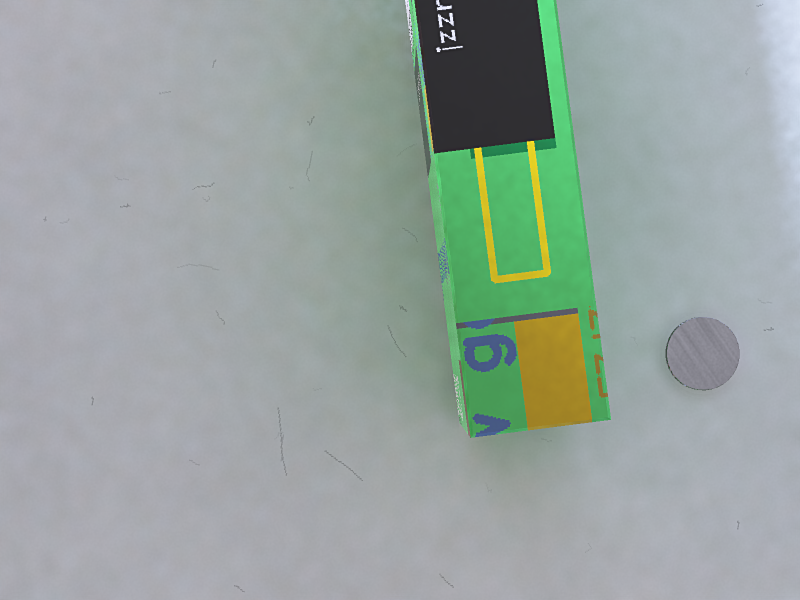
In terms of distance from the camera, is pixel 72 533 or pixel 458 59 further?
pixel 72 533

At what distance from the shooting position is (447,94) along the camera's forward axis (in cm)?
43.6

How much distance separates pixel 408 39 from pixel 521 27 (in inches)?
3.50

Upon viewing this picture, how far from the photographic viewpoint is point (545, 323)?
43.5cm

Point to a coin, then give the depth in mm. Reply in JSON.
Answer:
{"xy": [702, 353], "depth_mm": 516}

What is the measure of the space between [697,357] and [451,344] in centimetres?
7.9

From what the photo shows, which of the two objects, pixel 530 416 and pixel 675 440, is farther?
pixel 675 440

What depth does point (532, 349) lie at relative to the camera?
0.435 meters

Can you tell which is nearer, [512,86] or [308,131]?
[512,86]

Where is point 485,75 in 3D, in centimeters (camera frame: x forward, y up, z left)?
(43.6, 5.8, -2.2)

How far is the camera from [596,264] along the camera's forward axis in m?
0.518

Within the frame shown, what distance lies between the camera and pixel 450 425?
1.696 feet

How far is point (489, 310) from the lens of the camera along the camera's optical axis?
0.435 m

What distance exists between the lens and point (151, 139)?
519 millimetres

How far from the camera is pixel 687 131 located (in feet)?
1.704

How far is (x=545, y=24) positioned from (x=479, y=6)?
18mm

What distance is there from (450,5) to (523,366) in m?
0.096

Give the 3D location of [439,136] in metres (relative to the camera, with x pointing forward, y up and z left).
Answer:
(0.436, 0.042, -0.010)
